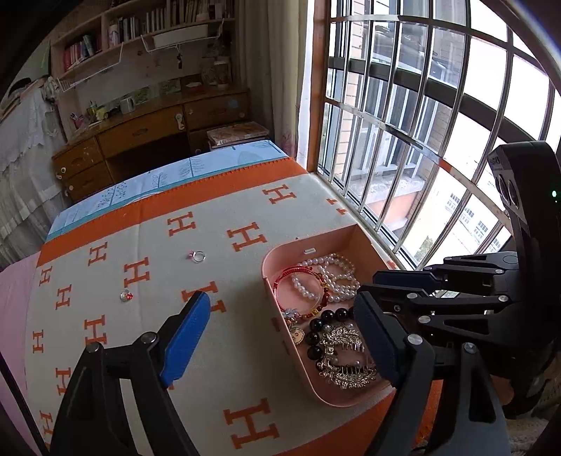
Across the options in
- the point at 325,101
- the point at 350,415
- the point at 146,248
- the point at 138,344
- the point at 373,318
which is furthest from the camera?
the point at 325,101

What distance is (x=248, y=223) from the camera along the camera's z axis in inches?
12.80

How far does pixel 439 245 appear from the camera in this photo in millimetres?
507

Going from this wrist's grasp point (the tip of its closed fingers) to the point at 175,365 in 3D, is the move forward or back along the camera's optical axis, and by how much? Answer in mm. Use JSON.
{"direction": "back", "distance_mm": 64}

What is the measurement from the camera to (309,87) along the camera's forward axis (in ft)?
1.988

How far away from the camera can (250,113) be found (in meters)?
1.012

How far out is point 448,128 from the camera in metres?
0.360

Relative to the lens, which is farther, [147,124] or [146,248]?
[147,124]

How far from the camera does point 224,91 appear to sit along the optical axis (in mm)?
898

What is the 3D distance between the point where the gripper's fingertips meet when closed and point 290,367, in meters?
0.113

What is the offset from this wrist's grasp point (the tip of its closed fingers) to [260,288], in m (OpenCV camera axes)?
(-0.022, 0.025, 0.123)

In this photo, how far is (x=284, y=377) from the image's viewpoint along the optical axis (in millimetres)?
183

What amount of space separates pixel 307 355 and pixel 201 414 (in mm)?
127

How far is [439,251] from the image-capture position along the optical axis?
0.519 meters

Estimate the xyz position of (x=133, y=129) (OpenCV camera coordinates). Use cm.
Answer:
(-73.6, -54.5, 80.2)

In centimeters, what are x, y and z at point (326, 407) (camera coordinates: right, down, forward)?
(4.7, 16.5, 15.9)

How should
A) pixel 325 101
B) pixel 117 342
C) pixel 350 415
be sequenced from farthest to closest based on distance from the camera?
pixel 325 101 → pixel 117 342 → pixel 350 415

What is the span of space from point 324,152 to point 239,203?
0.768 meters

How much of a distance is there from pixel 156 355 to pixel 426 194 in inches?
26.66

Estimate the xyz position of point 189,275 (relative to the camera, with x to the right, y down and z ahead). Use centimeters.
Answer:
(-11.6, 4.9, 26.1)

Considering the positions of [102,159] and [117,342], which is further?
[102,159]

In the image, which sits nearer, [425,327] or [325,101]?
[425,327]

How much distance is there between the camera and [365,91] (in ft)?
1.907

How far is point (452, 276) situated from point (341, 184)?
0.896 meters

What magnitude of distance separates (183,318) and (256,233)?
0.230 metres

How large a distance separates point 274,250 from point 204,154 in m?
0.397

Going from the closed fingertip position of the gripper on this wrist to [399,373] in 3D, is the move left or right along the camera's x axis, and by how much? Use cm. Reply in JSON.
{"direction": "right", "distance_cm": 4.3}
